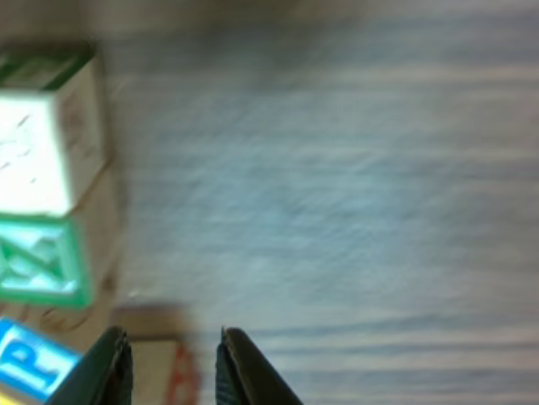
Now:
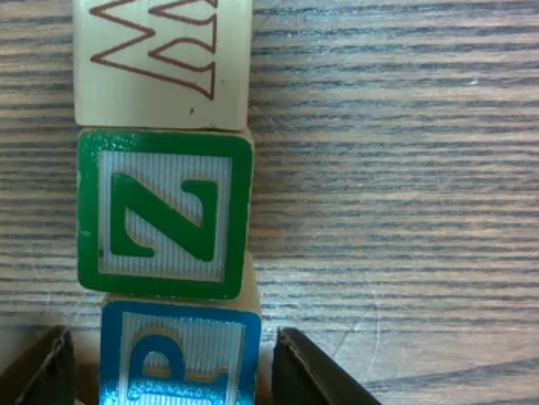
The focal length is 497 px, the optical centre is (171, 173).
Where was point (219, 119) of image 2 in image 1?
[50, 208]
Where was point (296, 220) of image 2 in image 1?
[161, 227]
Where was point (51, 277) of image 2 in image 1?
hidden
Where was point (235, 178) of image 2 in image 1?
[68, 242]
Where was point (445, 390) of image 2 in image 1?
[284, 335]
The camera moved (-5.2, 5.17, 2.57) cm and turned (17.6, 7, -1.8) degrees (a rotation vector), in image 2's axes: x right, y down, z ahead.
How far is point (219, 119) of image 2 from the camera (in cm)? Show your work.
Same point in image 1: (50, 208)
Lens distortion: small
With the camera's turn undone = (50, 208) rotated by (-17.6, -7, 1.8) degrees = (-33, 370)
Disparity in x = -33 - 219 = -252 px
Pixels from centre = -33 - 171 = -204 px
Depth = (focal length * move right - pixels from centre * move ahead) / disparity = (497 * (-5.2) - (-204) * 2.57) / (-252) = (-2584.4 - (-524.28)) / (-252) = -2060.12 / (-252) = 8.2 cm
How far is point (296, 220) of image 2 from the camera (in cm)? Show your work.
Same point in image 1: (161, 227)
Lens distortion: small
With the camera's turn undone = (161, 227) rotated by (-17.6, -7, 1.8) degrees = (91, 393)
Disparity in x = 91 - 296 = -205 px
Pixels from centre = 91 - 171 = -80 px
Depth = (focal length * move right - pixels from centre * move ahead) / disparity = (497 * (-5.2) - (-80) * 2.57) / (-205) = (-2584.4 - (-205.6)) / (-205) = -2378.8 / (-205) = 11.6 cm
